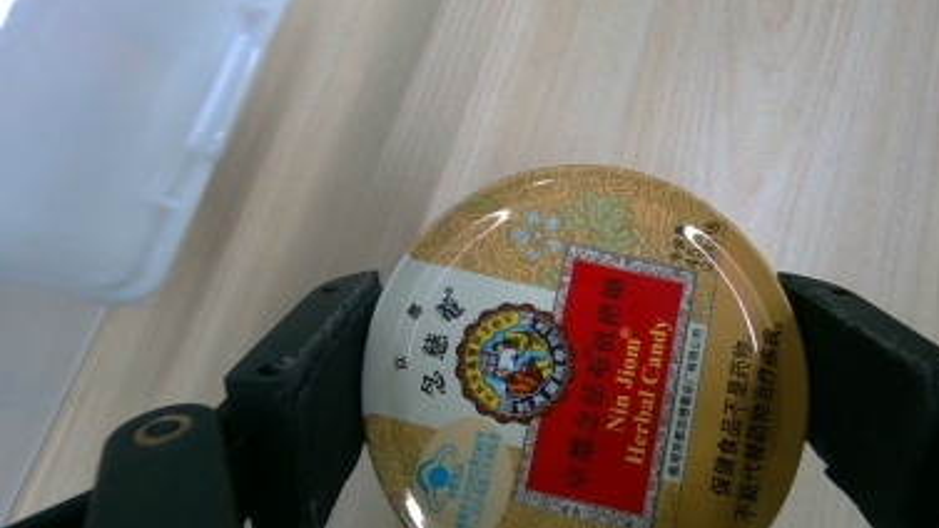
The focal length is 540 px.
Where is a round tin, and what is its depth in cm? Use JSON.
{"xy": [584, 377], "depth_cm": 7.9}
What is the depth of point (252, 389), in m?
0.064
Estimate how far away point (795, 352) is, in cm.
8.0
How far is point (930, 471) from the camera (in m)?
0.066
